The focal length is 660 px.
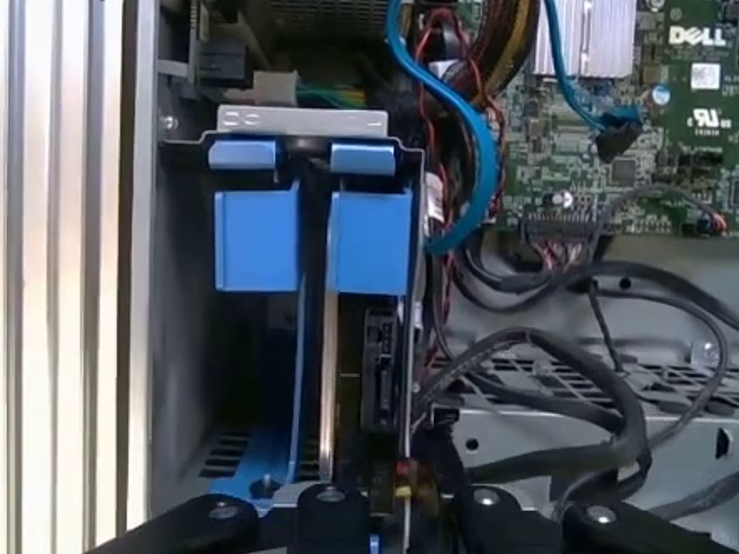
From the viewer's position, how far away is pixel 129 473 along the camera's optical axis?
0.167 meters

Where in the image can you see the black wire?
(626, 404)

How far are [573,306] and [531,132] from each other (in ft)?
0.283

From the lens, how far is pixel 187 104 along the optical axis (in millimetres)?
176

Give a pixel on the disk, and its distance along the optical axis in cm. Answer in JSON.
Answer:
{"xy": [381, 352], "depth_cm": 18.1}

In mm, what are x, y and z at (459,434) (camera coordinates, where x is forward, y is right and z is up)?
(238, 32, -56)

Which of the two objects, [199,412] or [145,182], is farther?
[199,412]

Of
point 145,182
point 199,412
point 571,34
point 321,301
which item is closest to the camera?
point 145,182

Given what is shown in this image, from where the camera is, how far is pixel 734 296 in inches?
13.00

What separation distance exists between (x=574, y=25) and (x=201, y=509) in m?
0.270

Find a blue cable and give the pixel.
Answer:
(446, 90)

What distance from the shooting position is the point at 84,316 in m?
0.326

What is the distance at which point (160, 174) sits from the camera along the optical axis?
6.46 inches

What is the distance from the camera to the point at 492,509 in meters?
0.106

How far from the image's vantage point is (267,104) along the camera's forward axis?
0.721 ft

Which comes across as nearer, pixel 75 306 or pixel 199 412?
pixel 199 412

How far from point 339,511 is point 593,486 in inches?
6.30

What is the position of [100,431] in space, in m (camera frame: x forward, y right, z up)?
(0.332, -0.137, -0.078)

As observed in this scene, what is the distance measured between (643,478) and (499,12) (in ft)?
0.572

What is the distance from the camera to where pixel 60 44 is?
31.3 cm
